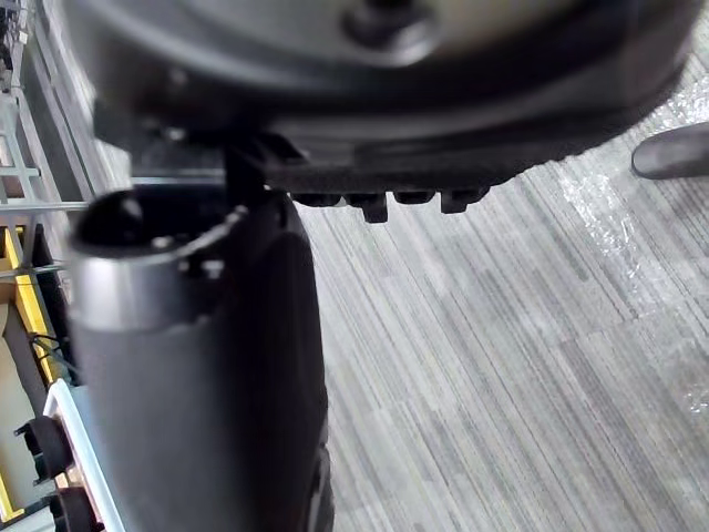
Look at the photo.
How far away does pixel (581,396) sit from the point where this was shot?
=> That's 26.3in.
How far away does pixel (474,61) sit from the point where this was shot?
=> That's 1.7in.
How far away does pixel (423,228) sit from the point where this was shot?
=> That's 31.0in.
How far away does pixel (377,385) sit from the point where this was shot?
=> That's 39.3in.
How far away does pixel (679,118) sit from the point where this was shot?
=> That's 20.2in.
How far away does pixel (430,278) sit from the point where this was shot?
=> That's 31.8in.
